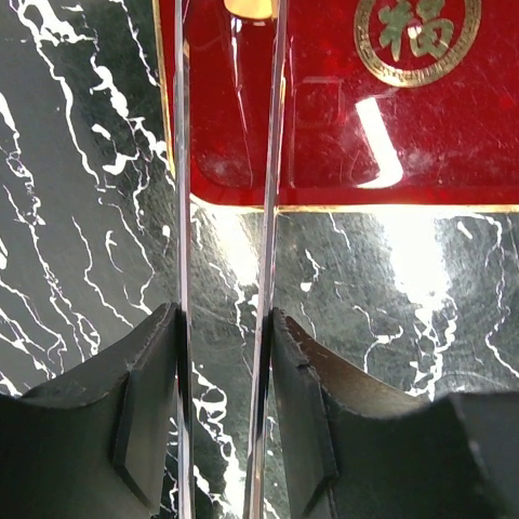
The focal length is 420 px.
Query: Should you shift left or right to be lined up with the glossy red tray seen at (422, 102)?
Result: Right!
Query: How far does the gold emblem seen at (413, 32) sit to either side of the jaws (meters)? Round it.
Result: Should be 0.09 m right.
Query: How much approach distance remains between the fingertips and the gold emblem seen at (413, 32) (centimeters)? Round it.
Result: It's 13 cm.
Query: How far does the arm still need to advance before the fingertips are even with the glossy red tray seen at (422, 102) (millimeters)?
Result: 112 mm in the pointing direction.
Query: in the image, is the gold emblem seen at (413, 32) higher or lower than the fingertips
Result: In the image, the gold emblem seen at (413, 32) appears higher than the fingertips.
